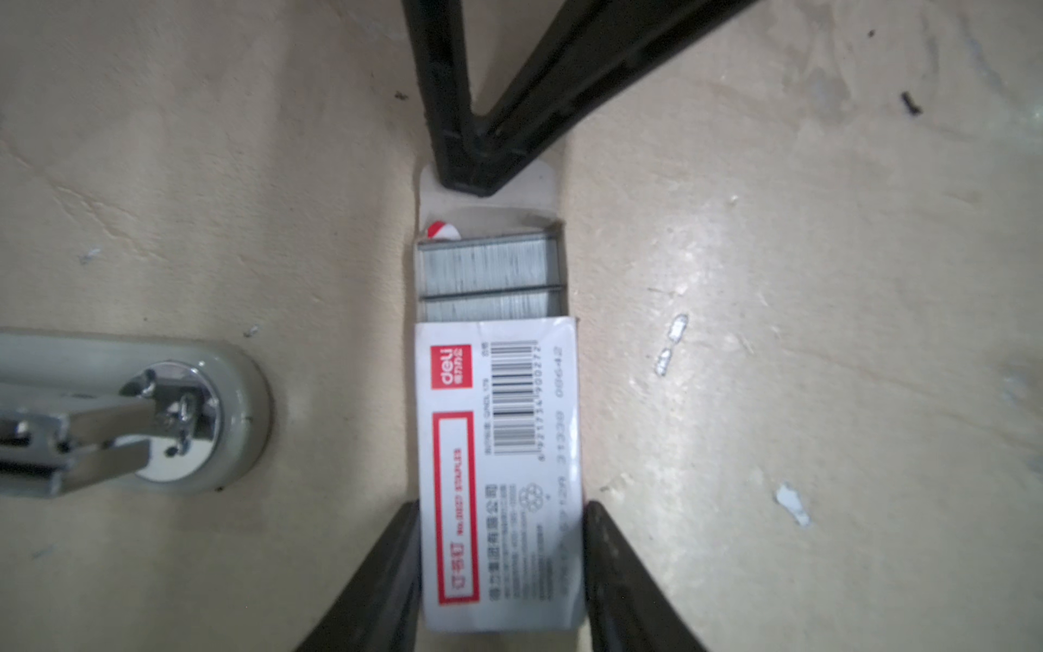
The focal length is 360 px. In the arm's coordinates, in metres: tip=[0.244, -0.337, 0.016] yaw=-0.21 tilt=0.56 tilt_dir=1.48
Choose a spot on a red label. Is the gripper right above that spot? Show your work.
Red label: at (451, 358)
Where the gripper would land: (497, 525)
Offset right in the picture: about -0.011 m
Offset up in the picture: about 0.041 m
Picture right, in the arm's axes = (cos(yaw), sin(yaw)) = (cos(-0.21), sin(-0.21)) = (0.978, -0.208)
Picture up, in the arm's axes = (-sin(yaw), cos(yaw)) = (0.208, 0.978)
Move = offset right * picture right + offset up * picture up = -0.011 * (0.978, -0.208) + 0.041 * (0.208, 0.978) = (-0.002, 0.042) m
Goal = tip + move = (0.244, -0.337) + (-0.002, 0.042) = (0.242, -0.295) m
Distance to move = sqrt((-0.002)^2 + 0.042^2) = 0.042 m
Lined up (within 0.02 m)? 0.042 >= 0.02, so no
